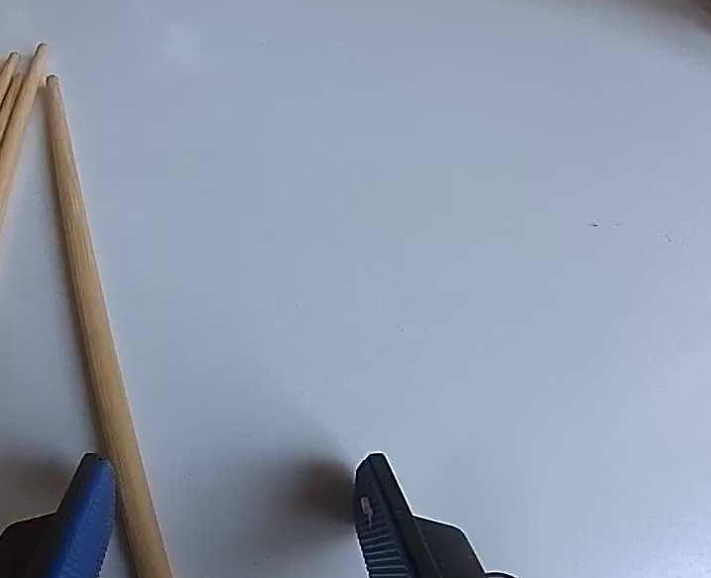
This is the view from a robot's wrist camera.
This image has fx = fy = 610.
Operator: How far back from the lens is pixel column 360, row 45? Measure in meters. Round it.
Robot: 0.20m
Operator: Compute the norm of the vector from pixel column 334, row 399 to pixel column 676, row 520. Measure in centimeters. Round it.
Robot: 9cm
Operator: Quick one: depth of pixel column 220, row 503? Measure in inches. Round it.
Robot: 5in
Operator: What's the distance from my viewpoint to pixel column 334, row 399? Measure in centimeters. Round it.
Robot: 14cm
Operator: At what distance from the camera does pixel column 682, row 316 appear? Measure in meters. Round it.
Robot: 0.16m
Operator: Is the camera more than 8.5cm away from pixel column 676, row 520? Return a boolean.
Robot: true
